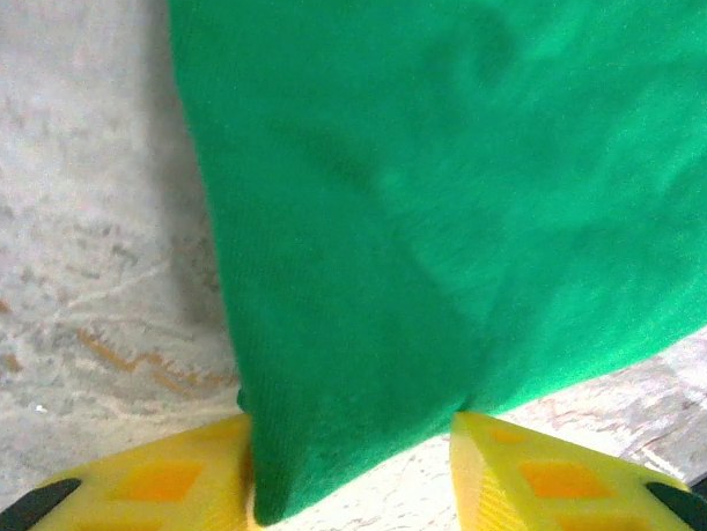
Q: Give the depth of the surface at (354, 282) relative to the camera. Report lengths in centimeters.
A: 8.9
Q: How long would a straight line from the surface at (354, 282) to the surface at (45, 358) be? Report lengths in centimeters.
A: 5.4
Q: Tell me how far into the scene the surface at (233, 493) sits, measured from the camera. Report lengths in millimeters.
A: 67
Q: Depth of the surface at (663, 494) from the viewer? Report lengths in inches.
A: 2.4
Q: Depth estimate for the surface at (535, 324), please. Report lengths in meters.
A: 0.116
